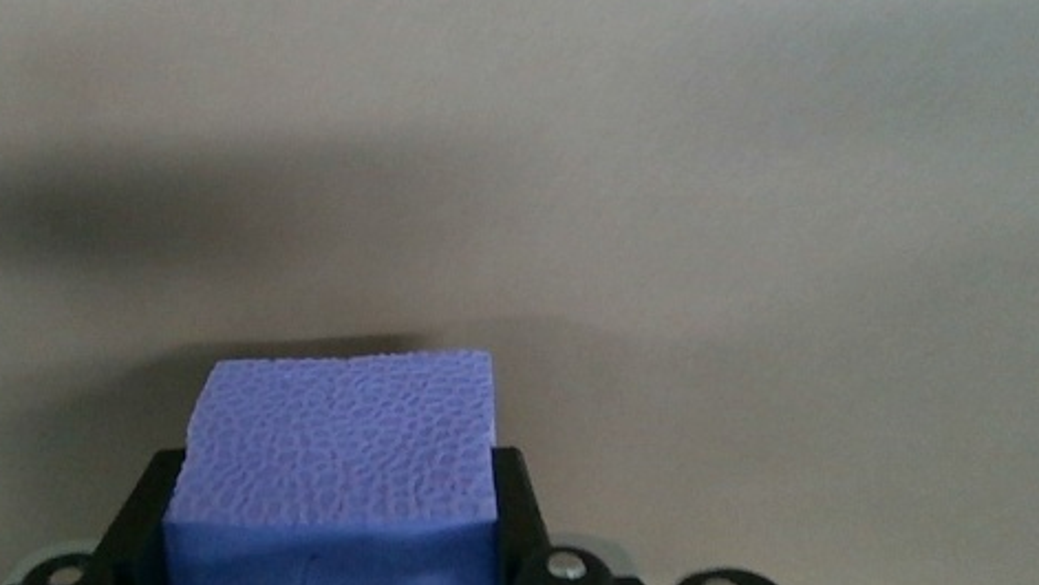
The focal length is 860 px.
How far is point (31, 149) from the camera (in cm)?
21.8
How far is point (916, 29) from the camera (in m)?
0.194
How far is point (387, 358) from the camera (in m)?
0.162
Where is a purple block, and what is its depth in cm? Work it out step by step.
Position in the image: (334, 511)
Edge pixels: (166, 525), (495, 525)
Size in pixels = 495 - 166 = 329 px
Real size: about 4.8 cm
Depth = focal length * real size / size in pixels = 860 * 4.8 / 329 = 12.5 cm
